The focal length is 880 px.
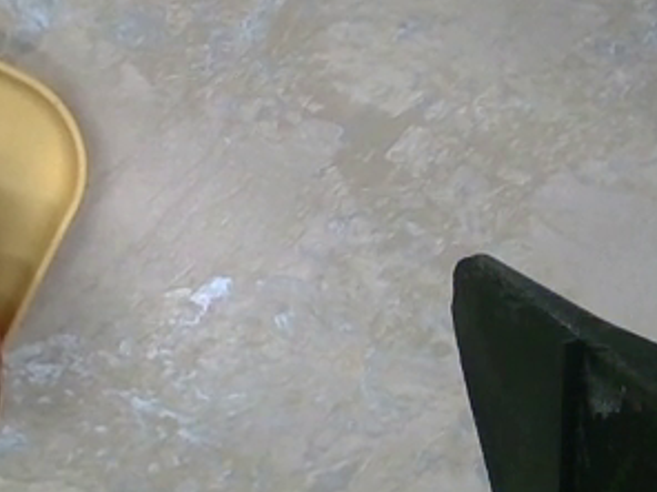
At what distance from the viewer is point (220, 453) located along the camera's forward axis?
348 millimetres

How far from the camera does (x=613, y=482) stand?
0.097 metres

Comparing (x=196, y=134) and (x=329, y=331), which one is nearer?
(x=196, y=134)

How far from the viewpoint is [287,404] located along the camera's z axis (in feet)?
1.139

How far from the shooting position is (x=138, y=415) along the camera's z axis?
335 mm

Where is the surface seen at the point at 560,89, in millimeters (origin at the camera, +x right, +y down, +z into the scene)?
(84, -58, 327)

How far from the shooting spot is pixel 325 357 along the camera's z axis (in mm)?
344

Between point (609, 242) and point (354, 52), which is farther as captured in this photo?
point (609, 242)

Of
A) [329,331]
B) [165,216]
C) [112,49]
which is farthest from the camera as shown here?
[329,331]

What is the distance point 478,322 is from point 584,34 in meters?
0.213

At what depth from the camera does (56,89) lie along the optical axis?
287 millimetres

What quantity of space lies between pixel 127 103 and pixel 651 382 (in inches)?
9.16

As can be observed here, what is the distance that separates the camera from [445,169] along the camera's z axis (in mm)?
328

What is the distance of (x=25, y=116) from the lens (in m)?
0.284

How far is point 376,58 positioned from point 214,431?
0.156m

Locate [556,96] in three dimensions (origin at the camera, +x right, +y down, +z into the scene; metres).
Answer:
(0.082, -0.055, 0.327)

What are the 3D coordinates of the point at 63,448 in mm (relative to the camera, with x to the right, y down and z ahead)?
(-103, 79, 333)

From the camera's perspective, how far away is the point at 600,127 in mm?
335

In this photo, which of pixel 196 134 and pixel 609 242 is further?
pixel 609 242

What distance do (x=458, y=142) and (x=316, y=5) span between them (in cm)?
7.4

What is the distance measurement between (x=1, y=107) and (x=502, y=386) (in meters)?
0.213

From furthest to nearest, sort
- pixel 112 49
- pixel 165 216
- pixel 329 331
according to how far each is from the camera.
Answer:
pixel 329 331 > pixel 165 216 > pixel 112 49
